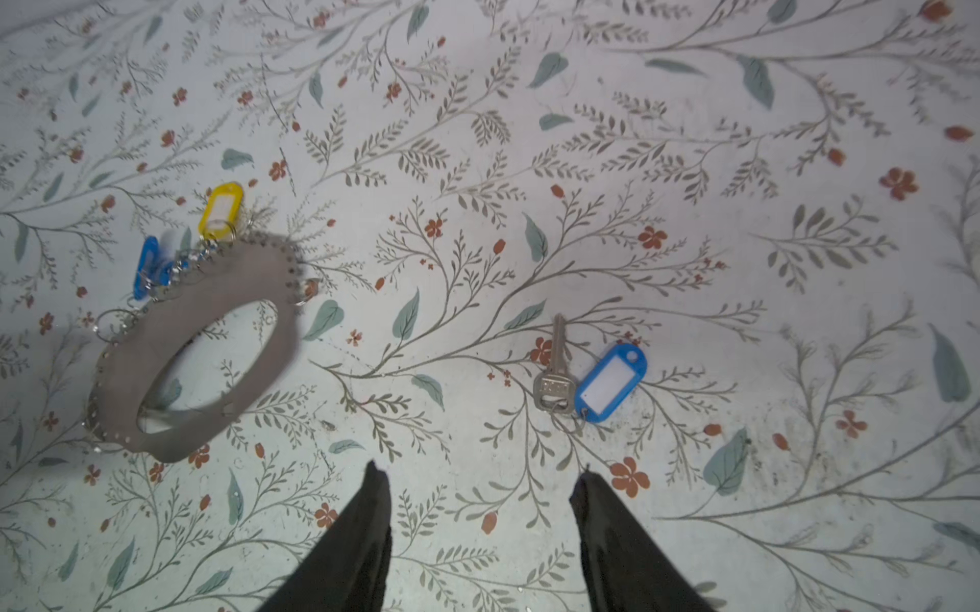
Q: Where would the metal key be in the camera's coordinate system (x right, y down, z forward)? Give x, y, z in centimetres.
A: (4.0, 4.8, 19.7)
